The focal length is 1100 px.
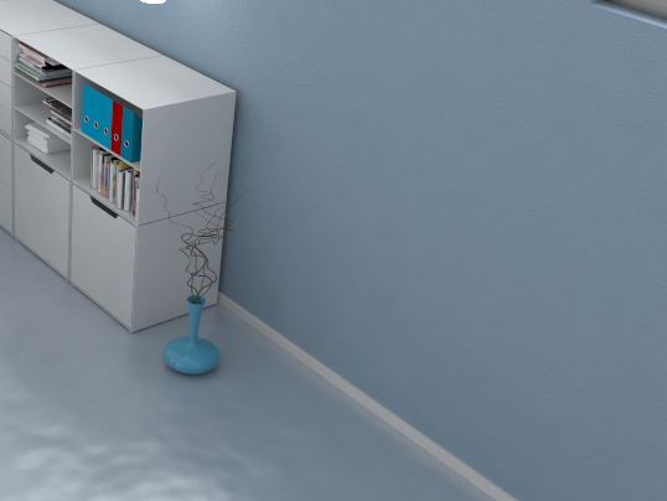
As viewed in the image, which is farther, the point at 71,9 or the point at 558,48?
the point at 71,9

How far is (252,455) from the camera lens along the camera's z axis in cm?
454

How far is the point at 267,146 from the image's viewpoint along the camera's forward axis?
198 inches

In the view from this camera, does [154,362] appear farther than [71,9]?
No

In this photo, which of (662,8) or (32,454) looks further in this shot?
(32,454)

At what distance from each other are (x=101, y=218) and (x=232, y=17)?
1.14 m

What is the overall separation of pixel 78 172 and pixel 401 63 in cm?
184

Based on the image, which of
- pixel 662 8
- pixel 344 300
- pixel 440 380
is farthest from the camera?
pixel 344 300

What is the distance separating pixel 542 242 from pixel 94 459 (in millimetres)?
1946

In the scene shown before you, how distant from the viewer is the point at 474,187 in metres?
4.22

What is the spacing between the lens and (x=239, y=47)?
5009 millimetres

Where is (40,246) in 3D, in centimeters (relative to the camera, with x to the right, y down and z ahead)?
(-155, -2, 571)

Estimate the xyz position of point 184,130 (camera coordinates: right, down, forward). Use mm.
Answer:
(-675, -541, 4921)

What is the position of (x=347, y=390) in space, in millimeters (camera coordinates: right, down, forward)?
(61, 630, 5015)

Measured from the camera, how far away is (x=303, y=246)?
16.5ft

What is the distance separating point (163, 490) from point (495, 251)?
5.18 feet

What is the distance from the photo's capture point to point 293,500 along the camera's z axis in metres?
4.34

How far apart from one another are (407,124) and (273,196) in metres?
0.94

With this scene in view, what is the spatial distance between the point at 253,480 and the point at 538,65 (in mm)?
1945

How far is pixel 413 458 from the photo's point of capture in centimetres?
468

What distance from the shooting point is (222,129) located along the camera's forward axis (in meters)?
5.09

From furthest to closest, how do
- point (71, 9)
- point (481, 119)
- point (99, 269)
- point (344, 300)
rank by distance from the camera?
point (71, 9) → point (99, 269) → point (344, 300) → point (481, 119)

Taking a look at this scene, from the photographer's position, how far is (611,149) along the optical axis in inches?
148
